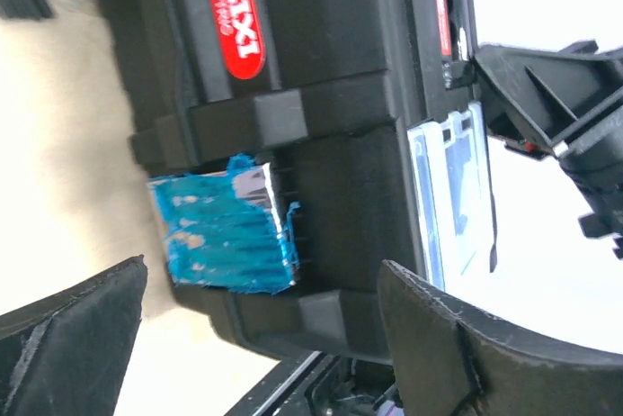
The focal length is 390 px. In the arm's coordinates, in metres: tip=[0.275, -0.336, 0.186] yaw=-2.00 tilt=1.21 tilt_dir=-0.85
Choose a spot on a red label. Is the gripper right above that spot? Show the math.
Red label: at (238, 28)
Where the gripper would land: (85, 268)
Gap right in the image ≈ -0.001 m
Gap up in the image ≈ 0.110 m
Image right, in the arm's axes = (cos(yaw), sin(yaw)) = (cos(-2.00), sin(-2.00)) = (-0.416, -0.909)
Image up, in the arm's axes = (-sin(yaw), cos(yaw)) = (0.909, -0.416)
Move = gap right × image right + gap up × image up = -0.001 × (-0.416, -0.909) + 0.110 × (0.909, -0.416) = (0.100, -0.045) m
Target = tip + move = (0.275, -0.336) + (0.100, -0.045) = (0.375, -0.381) m
Length of the move = √(0.100² + (-0.045)²) = 0.110 m
Lined up (within 0.02 m)? 0.110 ≥ 0.02, so no
